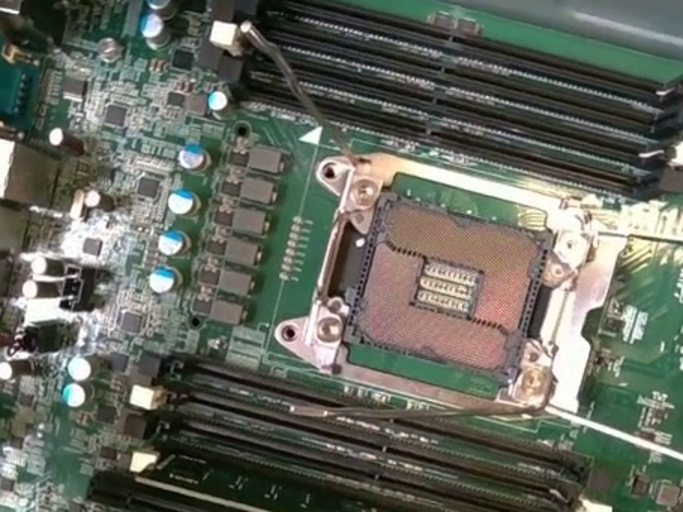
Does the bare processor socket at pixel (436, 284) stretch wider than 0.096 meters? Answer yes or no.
No.
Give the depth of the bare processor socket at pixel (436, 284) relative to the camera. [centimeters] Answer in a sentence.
The bare processor socket at pixel (436, 284) is at a depth of 19.9 centimeters.
